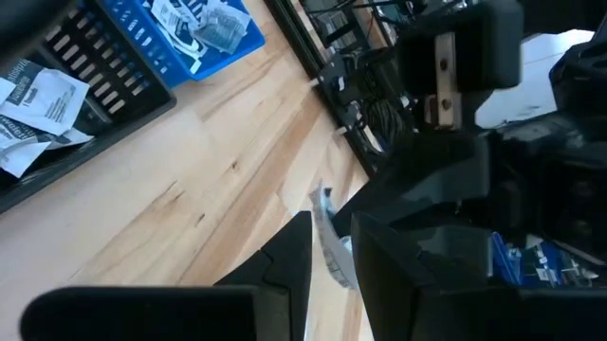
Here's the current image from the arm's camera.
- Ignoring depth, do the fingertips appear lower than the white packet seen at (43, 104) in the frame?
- Yep.
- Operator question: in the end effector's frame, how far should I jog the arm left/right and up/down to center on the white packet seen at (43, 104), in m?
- 0.164 m left, 0.033 m up.
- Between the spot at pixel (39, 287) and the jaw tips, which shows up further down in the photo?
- The spot at pixel (39, 287).
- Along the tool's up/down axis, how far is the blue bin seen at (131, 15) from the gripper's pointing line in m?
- 0.087 m up.
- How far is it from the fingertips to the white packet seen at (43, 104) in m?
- 0.187 m.
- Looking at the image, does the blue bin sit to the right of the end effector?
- Nope.
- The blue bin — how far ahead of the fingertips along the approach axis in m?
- 0.140 m.
